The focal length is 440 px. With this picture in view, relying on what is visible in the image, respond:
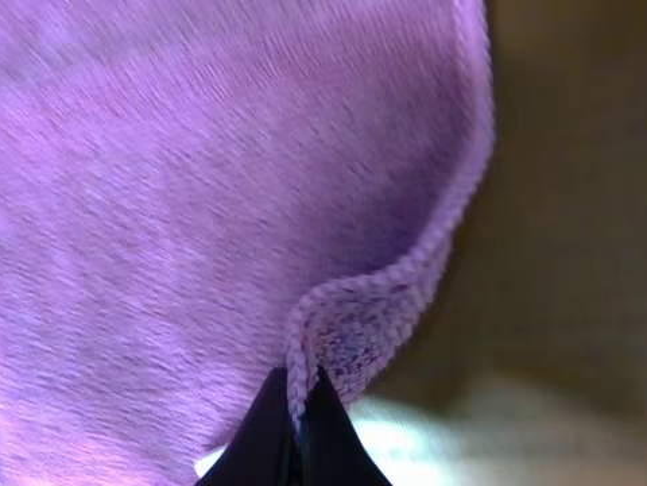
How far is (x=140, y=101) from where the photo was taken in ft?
0.321

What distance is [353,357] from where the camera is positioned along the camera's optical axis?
0.313 ft

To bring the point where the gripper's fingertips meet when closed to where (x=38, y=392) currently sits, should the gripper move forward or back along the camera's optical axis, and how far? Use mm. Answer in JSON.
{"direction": "forward", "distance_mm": 26}

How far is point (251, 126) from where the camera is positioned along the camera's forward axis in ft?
0.307

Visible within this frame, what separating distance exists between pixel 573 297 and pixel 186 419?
0.302ft

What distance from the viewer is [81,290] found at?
0.111 m

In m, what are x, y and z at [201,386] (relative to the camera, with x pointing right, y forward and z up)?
(-0.030, 0.105, -0.035)

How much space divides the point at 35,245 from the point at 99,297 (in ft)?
0.082

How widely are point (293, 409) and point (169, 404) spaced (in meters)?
0.047

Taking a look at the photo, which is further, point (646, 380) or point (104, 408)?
point (104, 408)

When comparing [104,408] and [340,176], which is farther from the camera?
[104,408]

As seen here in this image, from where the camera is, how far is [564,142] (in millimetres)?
86

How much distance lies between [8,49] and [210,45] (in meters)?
0.058

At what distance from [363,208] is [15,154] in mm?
93

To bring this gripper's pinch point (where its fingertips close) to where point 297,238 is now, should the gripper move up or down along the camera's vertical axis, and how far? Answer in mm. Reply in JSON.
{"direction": "up", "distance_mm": 35}

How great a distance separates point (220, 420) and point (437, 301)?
5.9 centimetres

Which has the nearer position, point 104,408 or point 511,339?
point 511,339

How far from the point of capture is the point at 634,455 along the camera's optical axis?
0.301 feet

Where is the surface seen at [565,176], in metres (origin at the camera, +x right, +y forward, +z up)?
(0.046, 0.087, 0.013)

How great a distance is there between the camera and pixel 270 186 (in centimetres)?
9.5

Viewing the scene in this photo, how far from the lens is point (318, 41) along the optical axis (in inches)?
3.46

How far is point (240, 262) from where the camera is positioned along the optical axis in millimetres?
100

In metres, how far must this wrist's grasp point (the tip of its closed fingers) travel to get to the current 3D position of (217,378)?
0.021

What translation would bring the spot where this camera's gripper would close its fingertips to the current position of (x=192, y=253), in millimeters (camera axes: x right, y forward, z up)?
(-25, 7, 32)

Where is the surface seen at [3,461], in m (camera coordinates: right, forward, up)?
(-0.098, 0.127, -0.067)
